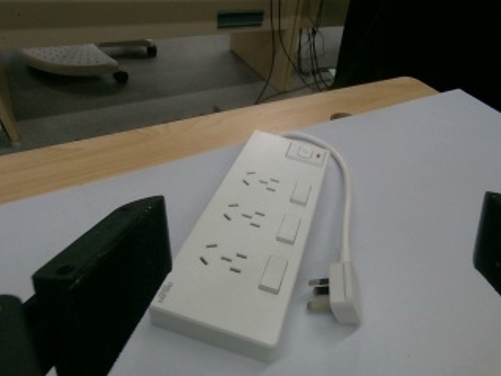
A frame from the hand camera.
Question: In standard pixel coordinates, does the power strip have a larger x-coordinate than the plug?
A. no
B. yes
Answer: A

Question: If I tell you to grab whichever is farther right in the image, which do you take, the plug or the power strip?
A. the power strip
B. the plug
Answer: B

